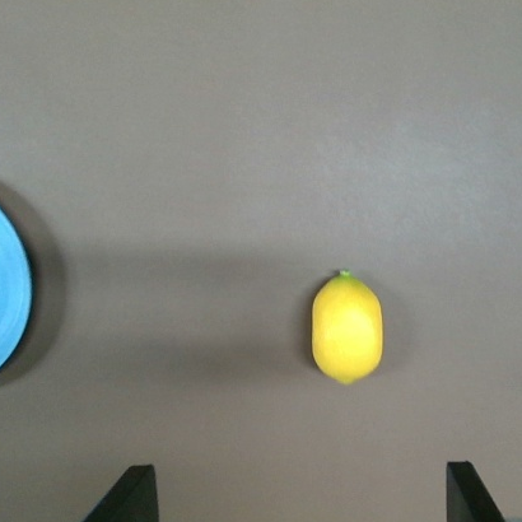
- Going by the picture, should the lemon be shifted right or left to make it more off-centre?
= right
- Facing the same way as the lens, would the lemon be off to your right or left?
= right
